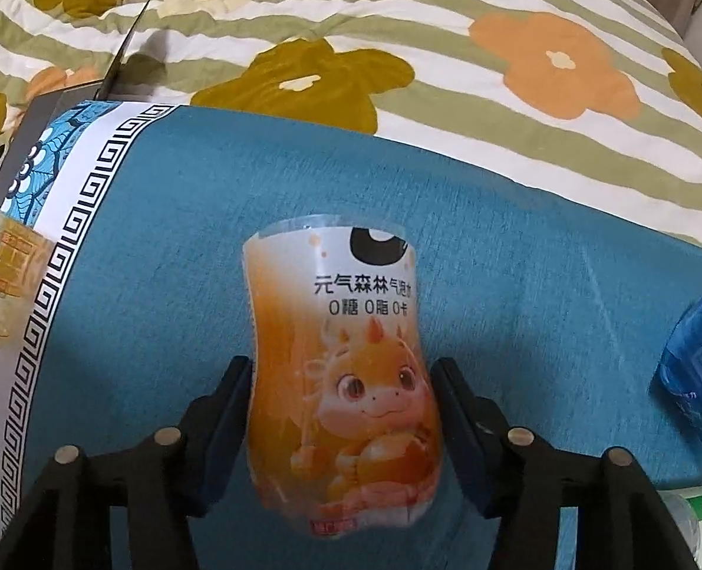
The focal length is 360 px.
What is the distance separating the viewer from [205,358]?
14.6cm

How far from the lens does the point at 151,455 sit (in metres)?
0.07

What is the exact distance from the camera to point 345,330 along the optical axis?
88 millimetres

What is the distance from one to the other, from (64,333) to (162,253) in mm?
79

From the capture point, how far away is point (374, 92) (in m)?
0.41

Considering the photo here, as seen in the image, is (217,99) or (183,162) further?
(217,99)

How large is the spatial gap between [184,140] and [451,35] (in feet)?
1.48

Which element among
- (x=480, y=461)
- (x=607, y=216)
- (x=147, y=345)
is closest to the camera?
(x=480, y=461)

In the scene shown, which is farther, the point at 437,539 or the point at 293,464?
the point at 437,539

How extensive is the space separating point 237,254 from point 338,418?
102mm

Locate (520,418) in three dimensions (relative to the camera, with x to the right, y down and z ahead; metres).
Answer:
(0.070, 0.055, 0.131)

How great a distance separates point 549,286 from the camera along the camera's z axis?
145mm

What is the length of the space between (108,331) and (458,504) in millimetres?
180

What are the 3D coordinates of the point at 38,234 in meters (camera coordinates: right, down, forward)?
(-0.189, -0.029, 0.157)

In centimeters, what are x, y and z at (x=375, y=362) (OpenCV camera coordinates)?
(0.6, 1.9, 8.7)

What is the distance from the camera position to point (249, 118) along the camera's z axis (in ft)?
0.64

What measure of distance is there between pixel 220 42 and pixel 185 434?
2.005 ft

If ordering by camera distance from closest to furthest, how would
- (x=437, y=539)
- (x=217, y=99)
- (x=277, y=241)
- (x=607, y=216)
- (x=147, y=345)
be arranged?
(x=277, y=241) → (x=437, y=539) → (x=147, y=345) → (x=607, y=216) → (x=217, y=99)

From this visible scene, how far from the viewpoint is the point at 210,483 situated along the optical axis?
69 millimetres

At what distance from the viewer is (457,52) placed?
0.42 m

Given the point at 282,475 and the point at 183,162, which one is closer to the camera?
the point at 282,475

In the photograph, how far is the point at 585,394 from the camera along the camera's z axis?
13.0cm

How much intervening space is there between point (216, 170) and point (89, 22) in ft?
2.85
